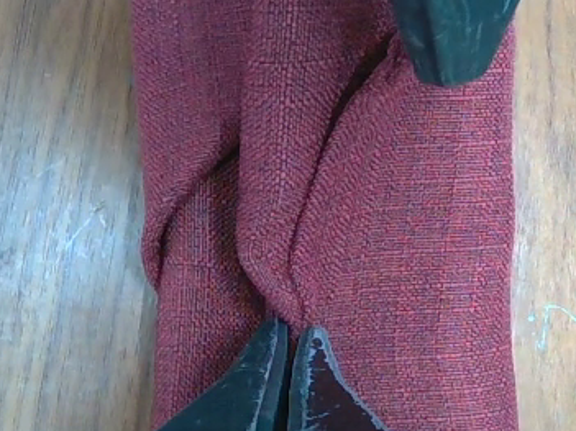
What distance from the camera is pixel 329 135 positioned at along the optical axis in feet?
0.460

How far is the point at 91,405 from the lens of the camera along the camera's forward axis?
0.490ft

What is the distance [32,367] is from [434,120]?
0.108 metres

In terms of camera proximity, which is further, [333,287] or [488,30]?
[333,287]

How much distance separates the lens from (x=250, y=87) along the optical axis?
0.450ft

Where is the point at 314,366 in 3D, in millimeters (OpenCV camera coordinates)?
(5, 27, 113)

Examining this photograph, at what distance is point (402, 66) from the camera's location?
0.144m

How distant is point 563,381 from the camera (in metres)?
0.173

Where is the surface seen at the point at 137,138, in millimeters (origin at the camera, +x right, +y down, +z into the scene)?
(-37, -19, 159)

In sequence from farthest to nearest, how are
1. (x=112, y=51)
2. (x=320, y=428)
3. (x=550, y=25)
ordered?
(x=550, y=25), (x=112, y=51), (x=320, y=428)

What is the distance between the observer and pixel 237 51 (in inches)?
5.73

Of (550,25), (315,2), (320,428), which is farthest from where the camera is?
(550,25)

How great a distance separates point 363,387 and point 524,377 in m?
0.053

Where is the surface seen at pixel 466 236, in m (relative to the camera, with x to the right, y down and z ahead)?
(0.042, 0.005, 0.149)

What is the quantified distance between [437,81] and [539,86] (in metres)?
0.105

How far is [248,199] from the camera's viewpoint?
137mm

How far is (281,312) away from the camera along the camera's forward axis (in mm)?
140

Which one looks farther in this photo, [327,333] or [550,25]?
[550,25]

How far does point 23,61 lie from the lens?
156 millimetres

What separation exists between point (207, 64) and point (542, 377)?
121 millimetres

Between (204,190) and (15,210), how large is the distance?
0.148ft

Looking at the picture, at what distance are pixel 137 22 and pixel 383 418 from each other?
0.108 m
